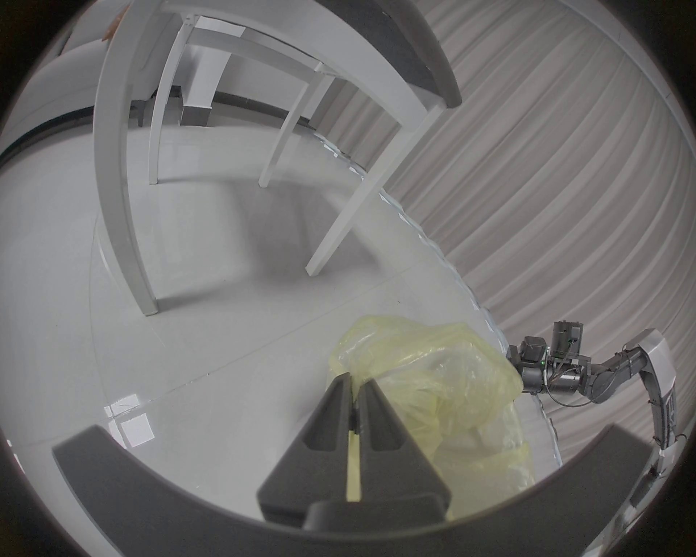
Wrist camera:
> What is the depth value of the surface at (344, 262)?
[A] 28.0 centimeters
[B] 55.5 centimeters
[B] 55.5 centimeters
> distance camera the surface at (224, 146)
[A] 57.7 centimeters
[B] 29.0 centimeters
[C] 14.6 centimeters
[A] 57.7 centimeters
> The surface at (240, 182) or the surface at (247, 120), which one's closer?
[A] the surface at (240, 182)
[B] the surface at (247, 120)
[A] the surface at (240, 182)
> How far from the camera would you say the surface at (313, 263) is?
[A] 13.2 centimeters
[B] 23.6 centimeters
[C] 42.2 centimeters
[C] 42.2 centimeters
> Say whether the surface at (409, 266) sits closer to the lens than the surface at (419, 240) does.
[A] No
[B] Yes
[B] Yes
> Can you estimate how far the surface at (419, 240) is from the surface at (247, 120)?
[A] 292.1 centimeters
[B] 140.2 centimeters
[B] 140.2 centimeters
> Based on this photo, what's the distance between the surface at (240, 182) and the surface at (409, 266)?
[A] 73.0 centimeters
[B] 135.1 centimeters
[A] 73.0 centimeters
